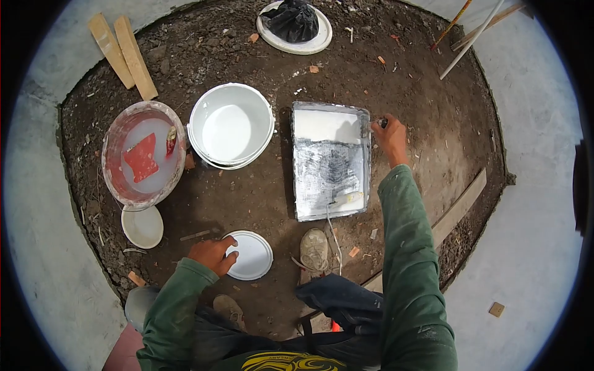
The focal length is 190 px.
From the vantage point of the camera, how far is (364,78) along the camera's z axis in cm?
66.1

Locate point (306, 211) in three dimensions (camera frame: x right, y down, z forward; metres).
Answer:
(0.031, 0.074, 0.592)

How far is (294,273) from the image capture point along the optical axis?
644 millimetres

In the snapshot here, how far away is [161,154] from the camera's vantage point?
15.82 inches

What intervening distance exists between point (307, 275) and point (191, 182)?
0.464 m

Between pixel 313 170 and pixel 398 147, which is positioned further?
pixel 313 170

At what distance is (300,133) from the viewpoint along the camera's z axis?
1.920ft

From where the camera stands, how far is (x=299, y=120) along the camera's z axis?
57.5cm

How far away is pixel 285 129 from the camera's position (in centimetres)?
58.6

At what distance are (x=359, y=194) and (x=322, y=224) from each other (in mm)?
164

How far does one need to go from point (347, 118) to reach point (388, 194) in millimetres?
346

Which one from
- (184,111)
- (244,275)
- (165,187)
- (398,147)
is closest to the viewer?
(165,187)

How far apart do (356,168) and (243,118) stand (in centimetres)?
40.1

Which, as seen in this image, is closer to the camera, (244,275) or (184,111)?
(184,111)

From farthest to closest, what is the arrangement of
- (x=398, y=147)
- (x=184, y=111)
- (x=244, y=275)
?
(x=244, y=275) > (x=184, y=111) > (x=398, y=147)

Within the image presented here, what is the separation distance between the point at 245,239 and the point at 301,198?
21.4cm

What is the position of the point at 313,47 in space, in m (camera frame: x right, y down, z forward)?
(0.064, -0.527, 0.576)

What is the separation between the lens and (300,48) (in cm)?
56.8

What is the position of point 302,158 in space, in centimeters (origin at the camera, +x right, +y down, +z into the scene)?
(1.8, -8.7, 57.0)

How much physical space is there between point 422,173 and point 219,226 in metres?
0.909

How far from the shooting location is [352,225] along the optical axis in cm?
67.6

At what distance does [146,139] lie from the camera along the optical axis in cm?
38.5

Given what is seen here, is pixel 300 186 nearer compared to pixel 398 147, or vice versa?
pixel 398 147
